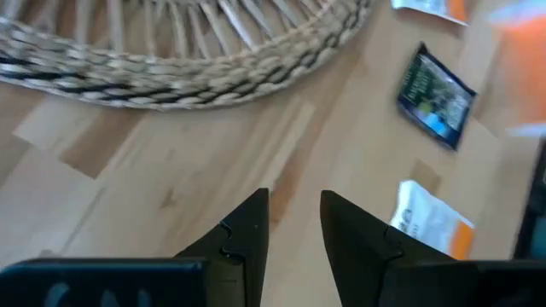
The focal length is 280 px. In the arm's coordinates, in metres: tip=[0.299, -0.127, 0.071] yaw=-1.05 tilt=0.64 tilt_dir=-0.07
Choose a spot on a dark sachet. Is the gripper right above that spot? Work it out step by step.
Dark sachet: at (437, 97)
Where the gripper would land: (249, 204)
Gap right in the image ≈ 0.160 m
Gap up in the image ≈ 0.088 m
Image right, in the arm's axes = (cos(yaw), sin(yaw)) = (cos(-1.05), sin(-1.05)) = (0.498, -0.867)
Image up, in the arm's axes = (-sin(yaw), cos(yaw)) = (0.867, 0.498)
Move = gap right · image right + gap up · image up = 0.160 · (0.498, -0.867) + 0.088 · (0.867, 0.498) = (0.156, -0.095) m
New position = tip + move = (0.299, -0.127) + (0.156, -0.095) = (0.455, -0.222) m
Length of the move = √(0.156² + (-0.095)²) = 0.183 m
Lined up (within 0.02 m)? 0.183 ≥ 0.02, so no
